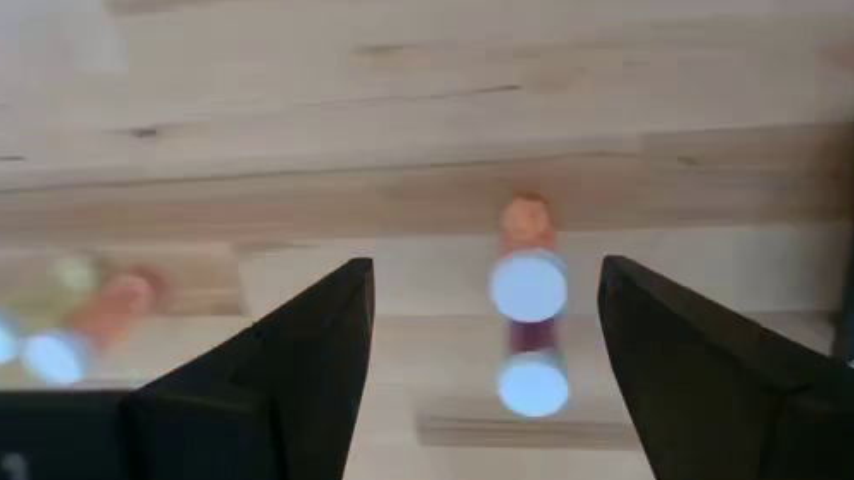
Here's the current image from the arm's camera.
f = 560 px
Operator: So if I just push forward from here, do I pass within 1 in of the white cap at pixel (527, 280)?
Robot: no
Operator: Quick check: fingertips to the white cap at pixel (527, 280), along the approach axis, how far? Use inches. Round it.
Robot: 3 in
